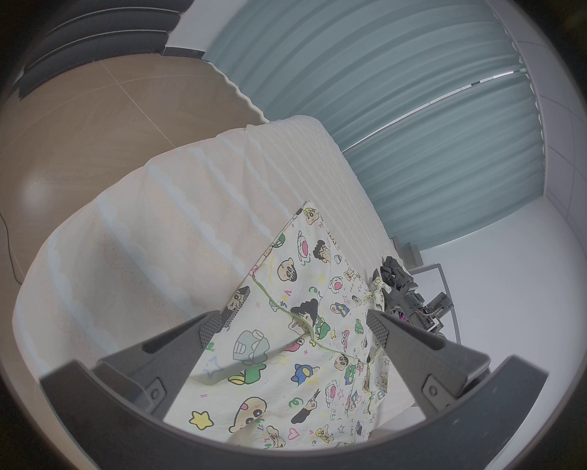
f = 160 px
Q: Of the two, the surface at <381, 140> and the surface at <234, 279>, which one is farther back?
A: the surface at <381, 140>
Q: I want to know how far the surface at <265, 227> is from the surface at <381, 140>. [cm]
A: approximately 142.1 cm
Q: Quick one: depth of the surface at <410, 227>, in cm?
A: approximately 161.2 cm
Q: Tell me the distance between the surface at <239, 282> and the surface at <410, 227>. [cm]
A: approximately 204.5 cm
